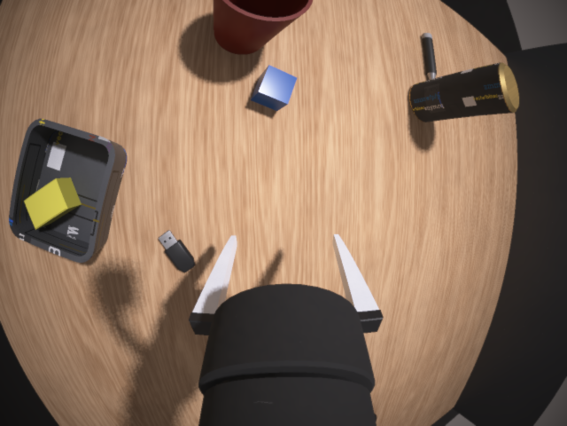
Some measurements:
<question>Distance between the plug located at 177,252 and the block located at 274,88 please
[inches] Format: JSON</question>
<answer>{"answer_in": 6.2}</answer>
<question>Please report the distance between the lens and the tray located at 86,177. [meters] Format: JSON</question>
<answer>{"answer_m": 0.168}</answer>
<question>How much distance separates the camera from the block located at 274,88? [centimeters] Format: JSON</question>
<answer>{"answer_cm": 19.1}</answer>
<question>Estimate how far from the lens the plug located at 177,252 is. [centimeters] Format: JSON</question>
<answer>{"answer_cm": 20.1}</answer>
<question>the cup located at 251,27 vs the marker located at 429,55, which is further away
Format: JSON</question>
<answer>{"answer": "marker"}</answer>
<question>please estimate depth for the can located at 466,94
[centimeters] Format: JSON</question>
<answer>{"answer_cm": 19.8}</answer>
